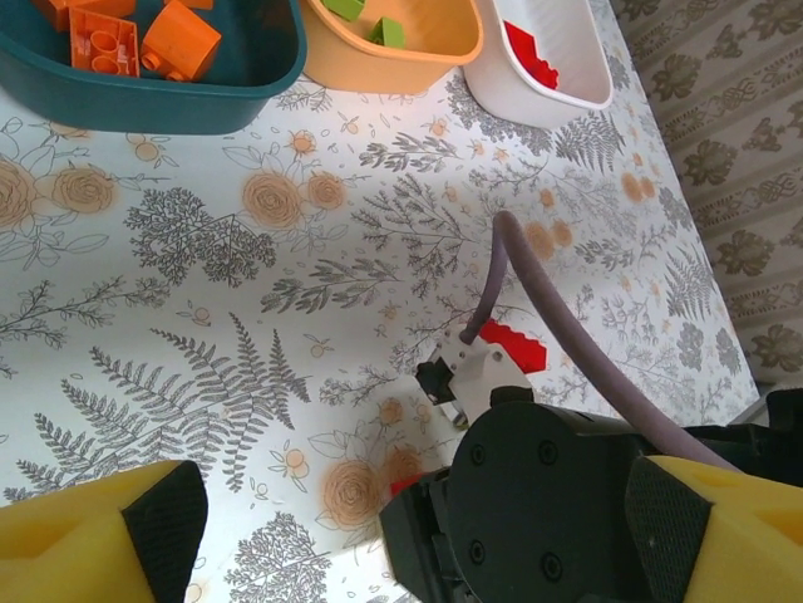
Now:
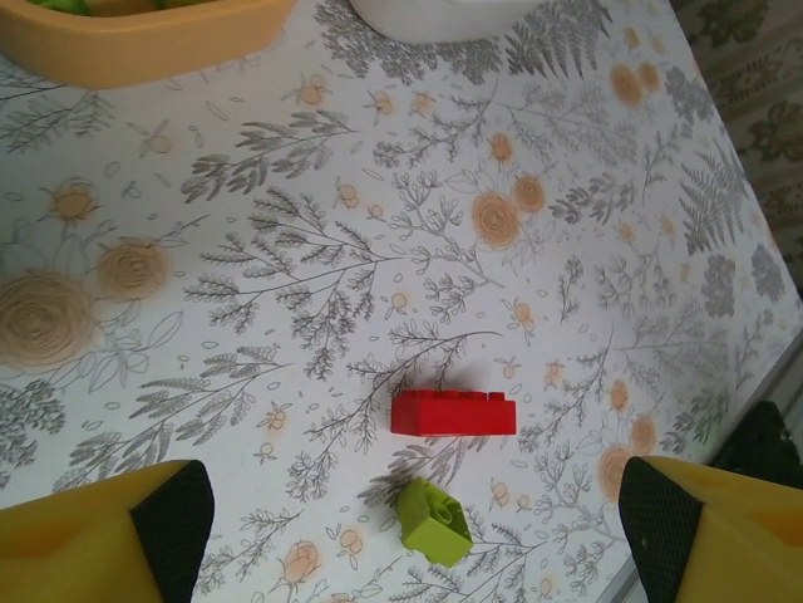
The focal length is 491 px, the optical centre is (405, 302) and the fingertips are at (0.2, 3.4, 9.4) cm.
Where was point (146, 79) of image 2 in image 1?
[355, 89]
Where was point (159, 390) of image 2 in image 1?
[328, 266]
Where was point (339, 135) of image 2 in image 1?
[450, 157]
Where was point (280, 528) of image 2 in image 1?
[382, 383]
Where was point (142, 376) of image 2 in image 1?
[320, 254]
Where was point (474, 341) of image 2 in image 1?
[517, 313]
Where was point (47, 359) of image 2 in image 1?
[272, 224]
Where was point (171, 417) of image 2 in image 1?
[331, 285]
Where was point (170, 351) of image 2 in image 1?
[337, 245]
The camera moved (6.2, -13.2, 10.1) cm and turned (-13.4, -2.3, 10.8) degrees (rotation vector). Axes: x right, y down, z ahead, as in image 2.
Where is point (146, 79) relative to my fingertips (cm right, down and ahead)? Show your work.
Same point in image 1: (355, 89)
Lens distortion: small
Without the rotation = (355, 89) rotated by (13.4, 2.3, -10.8) degrees = (313, -50)
Disparity in x = 313 - 146 = 167 px
Pixels from centre = 313 - 405 = -92 px
Depth = (focal length * move right - pixels from centre * move ahead) / disparity = (491 * 6.2 - (-92) * 10.1) / 167 = (3044.2 - (-929.2)) / 167 = 3973.4 / 167 = 23.8 cm
Right of the camera: about -12.8 cm
Down from the camera: about -10.9 cm
Offset = (right, down, depth) - fingertips = (-12.8, -10.9, 23.8) - (0.2, 3.4, 9.4) = (-13.0, -14.3, 14.4) cm
Between the fingers? no
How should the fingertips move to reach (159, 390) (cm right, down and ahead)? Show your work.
Same point in image 1: (328, 266)
Lens distortion: small
Without the rotation = (328, 266) rotated by (13.4, 2.3, -10.8) degrees = (329, 162)
Disparity in y = 162 - 390 = -228 px
Pixels from centre = 162 - 302 = -140 px
Depth = (focal length * move down - pixels from centre * move ahead) / disparity = (491 * (-13.2) - (-140) * 10.1) / (-228) = (-6481.2 - (-1414)) / (-228) = -5067.2 / (-228) = 22.2 cm
Right of the camera = (x - centre x) * depth / focal length = (159 - 405) * 22.2 / 491 = -11.1 cm
Down from the camera = (y - centre y) * depth / focal length = (390 - 302) * 22.2 / 491 = 4.0 cm
Offset = (right, down, depth) - fingertips = (-11.1, 4.0, 22.2) - (0.2, 3.4, 9.4) = (-11.3, 0.6, 12.8) cm
Between the fingers? no
